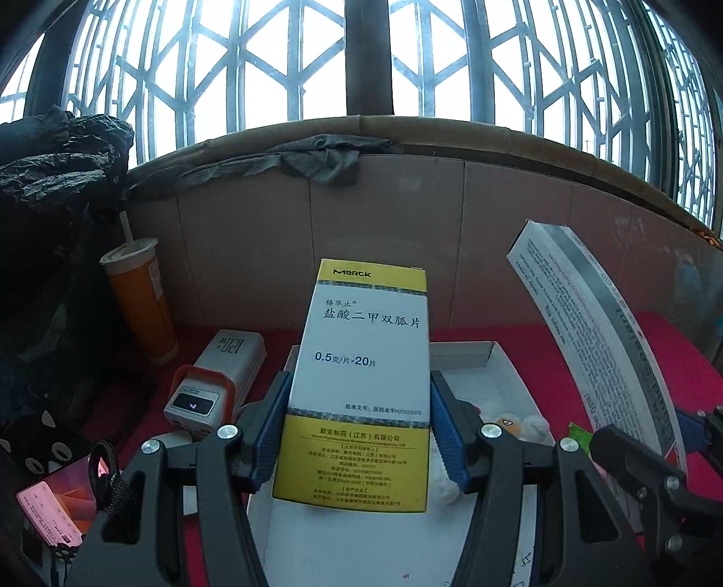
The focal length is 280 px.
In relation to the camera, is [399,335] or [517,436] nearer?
[399,335]

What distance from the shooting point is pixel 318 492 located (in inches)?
3.11

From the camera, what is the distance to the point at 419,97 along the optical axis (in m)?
0.441

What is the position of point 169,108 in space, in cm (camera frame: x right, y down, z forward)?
(-44.5, -45.8, 41.2)

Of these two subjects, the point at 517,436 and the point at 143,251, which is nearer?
the point at 517,436

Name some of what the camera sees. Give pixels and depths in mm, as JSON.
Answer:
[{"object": "shallow white tray", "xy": [502, 361], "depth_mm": 299}, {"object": "straw", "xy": [126, 226], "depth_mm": 279}, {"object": "white power bank", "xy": [217, 384], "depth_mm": 254}, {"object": "cardboard wall", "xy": [497, 244], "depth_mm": 359}]

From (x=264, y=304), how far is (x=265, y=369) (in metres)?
0.105

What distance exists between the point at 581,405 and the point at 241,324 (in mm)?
508

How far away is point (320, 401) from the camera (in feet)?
0.327

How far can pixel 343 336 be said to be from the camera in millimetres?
117

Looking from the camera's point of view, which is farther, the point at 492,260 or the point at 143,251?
the point at 492,260

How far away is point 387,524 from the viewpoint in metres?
0.173

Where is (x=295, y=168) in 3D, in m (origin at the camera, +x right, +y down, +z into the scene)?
(-0.078, -0.165, 0.302)

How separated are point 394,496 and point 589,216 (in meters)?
0.500

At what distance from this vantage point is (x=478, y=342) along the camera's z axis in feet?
1.056

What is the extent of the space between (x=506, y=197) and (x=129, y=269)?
0.499 m

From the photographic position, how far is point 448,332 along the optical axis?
0.417 meters

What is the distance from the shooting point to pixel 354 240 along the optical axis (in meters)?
0.357
